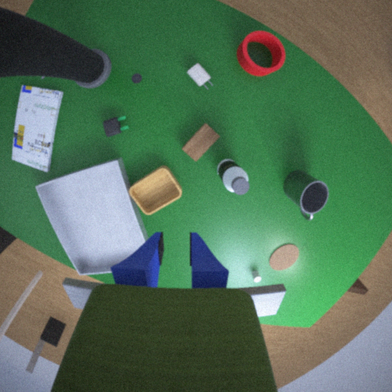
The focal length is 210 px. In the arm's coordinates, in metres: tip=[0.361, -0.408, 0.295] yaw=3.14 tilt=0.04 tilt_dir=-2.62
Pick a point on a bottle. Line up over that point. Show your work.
Bottle: pixel (233, 176)
Spot straight below the gripper: (181, 156)
Error right in the image ≈ 0.094 m
Error up in the image ≈ -0.017 m
Image right, in the arm's axes = (cos(yaw), sin(yaw)) = (cos(3.14), sin(3.14)) = (-1.000, 0.002)
Image up, in the arm's axes = (-sin(yaw), cos(yaw)) = (-0.002, -1.000)
Move = error right × image right + error up × image up = 0.094 × (-1.000, 0.002) + (-0.017) × (-0.002, -1.000) = (-0.094, 0.017) m
Target = tip + move = (0.361, -0.408) + (-0.094, 0.017) = (0.267, -0.391) m
Distance to move = √((-0.094)² + 0.017²) = 0.096 m
Lined up to begin with (within 0.02 m)? 0.096 ≥ 0.02, so no
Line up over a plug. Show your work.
Plug: pixel (113, 126)
Spot straight below the gripper: (181, 156)
Error right in the image ≈ -0.142 m
Error up in the image ≈ 0.073 m
Image right, in the arm's axes = (cos(yaw), sin(yaw)) = (cos(3.14), sin(3.14)) = (-1.000, 0.002)
Image up, in the arm's axes = (-sin(yaw), cos(yaw)) = (-0.002, -1.000)
Move = error right × image right + error up × image up = -0.142 × (-1.000, 0.002) + 0.073 × (-0.002, -1.000) = (0.142, -0.073) m
Target = tip + move = (0.361, -0.408) + (0.142, -0.073) = (0.503, -0.481) m
Distance to move = √(0.142² + (-0.073)²) = 0.160 m
Lined up to begin with (within 0.02 m)? 0.160 ≥ 0.02, so no
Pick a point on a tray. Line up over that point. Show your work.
Tray: pixel (156, 190)
Spot straight below the gripper: (181, 156)
Error right in the image ≈ -0.059 m
Error up in the image ≈ -0.077 m
Image right, in the arm's axes = (cos(yaw), sin(yaw)) = (cos(3.14), sin(3.14)) = (-1.000, 0.002)
Image up, in the arm's axes = (-sin(yaw), cos(yaw)) = (-0.002, -1.000)
Move = error right × image right + error up × image up = -0.059 × (-1.000, 0.002) + (-0.077) × (-0.002, -1.000) = (0.059, 0.077) m
Target = tip + move = (0.361, -0.408) + (0.059, 0.077) = (0.420, -0.331) m
Distance to move = √(0.059² + 0.077²) = 0.097 m
Lined up to begin with (within 0.02 m)? 0.097 ≥ 0.02, so no
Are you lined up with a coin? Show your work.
Coin: pixel (137, 78)
Spot straight below the gripper: (181, 156)
Error right in the image ≈ -0.095 m
Error up in the image ≈ 0.175 m
Image right, in the arm's axes = (cos(yaw), sin(yaw)) = (cos(3.14), sin(3.14)) = (-1.000, 0.002)
Image up, in the arm's axes = (-sin(yaw), cos(yaw)) = (-0.002, -1.000)
Move = error right × image right + error up × image up = -0.095 × (-1.000, 0.002) + 0.175 × (-0.002, -1.000) = (0.095, -0.175) m
Target = tip + move = (0.361, -0.408) + (0.095, -0.175) = (0.456, -0.583) m
Distance to move = √(0.095² + (-0.175)²) = 0.199 m
Lined up (within 0.02 m)? 0.199 ≥ 0.02, so no
